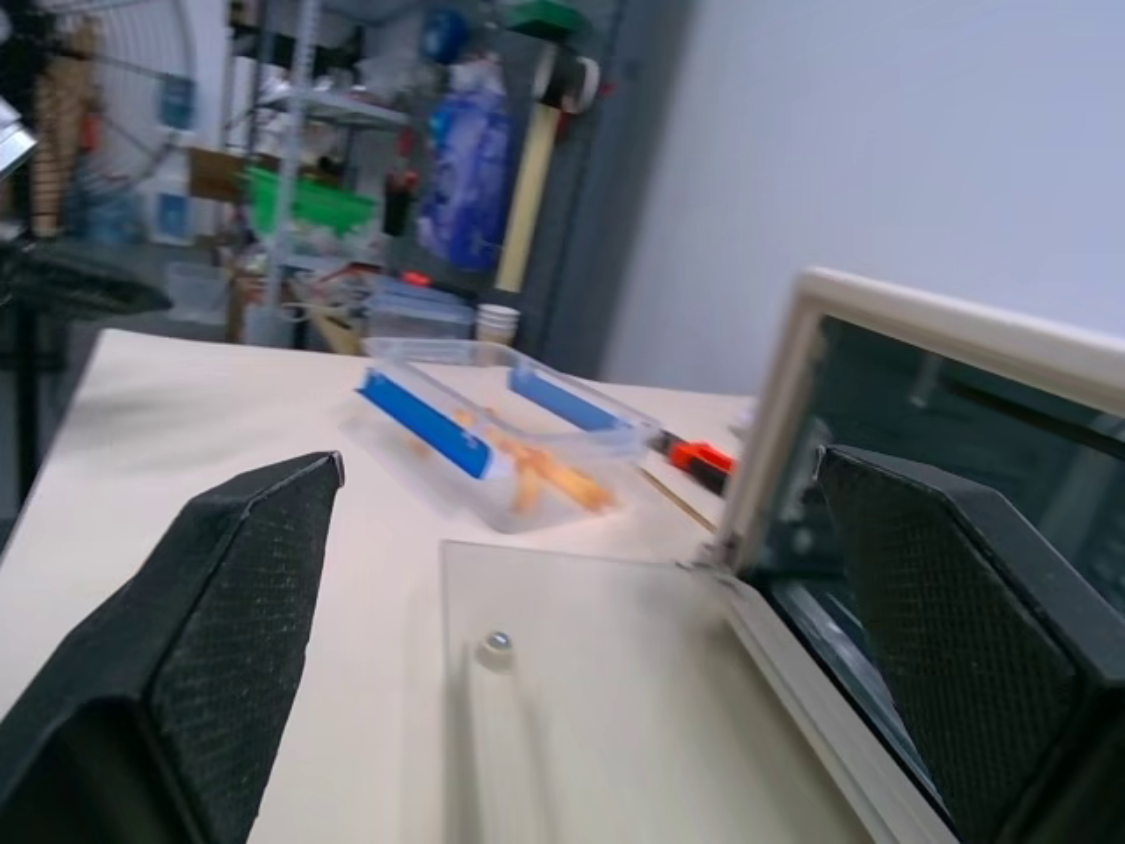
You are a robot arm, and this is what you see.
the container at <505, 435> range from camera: 409 mm.
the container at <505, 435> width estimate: 217 mm.
